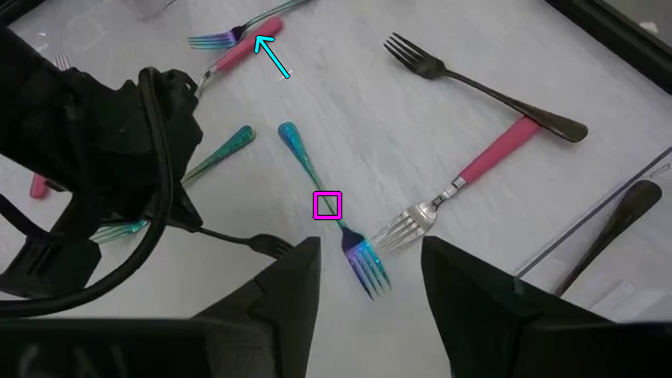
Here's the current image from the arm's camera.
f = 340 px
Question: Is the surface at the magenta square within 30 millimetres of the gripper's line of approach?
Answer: No.

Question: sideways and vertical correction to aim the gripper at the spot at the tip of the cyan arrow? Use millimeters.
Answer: 107 millimetres left and 86 millimetres up to line up with the spot at the tip of the cyan arrow.

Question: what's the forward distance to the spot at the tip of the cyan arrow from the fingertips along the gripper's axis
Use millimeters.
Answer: Roughly 349 millimetres ahead of the tips.

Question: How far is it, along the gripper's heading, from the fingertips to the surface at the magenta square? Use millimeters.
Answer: Roughly 209 millimetres.

